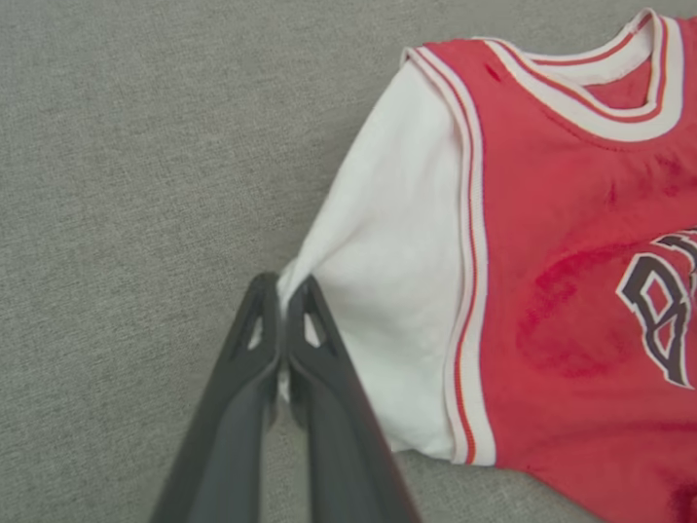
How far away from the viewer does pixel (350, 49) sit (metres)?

About 0.260 metres.

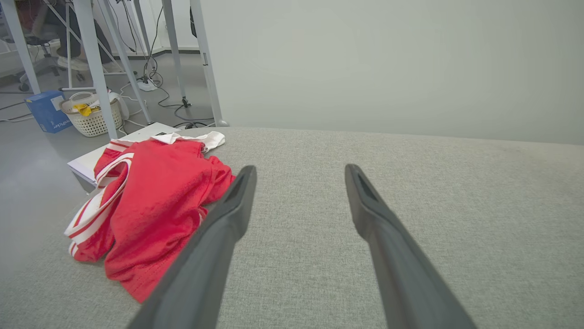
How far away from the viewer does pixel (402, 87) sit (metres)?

About 0.561 metres.

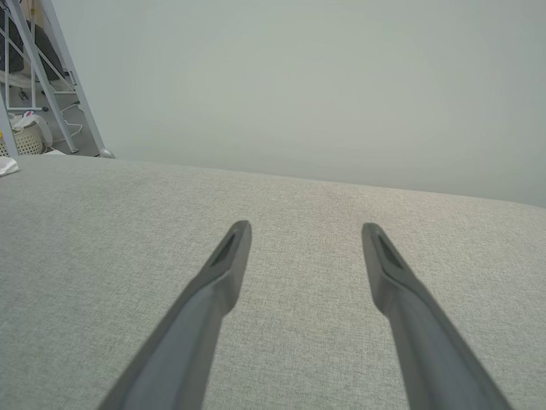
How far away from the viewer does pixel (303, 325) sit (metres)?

About 0.224 metres.

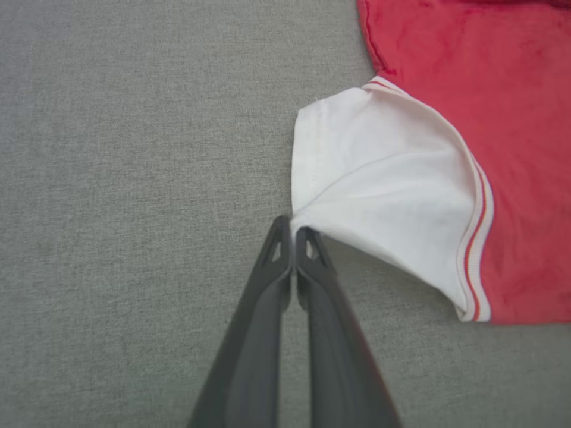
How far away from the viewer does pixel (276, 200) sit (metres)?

About 0.156 metres.

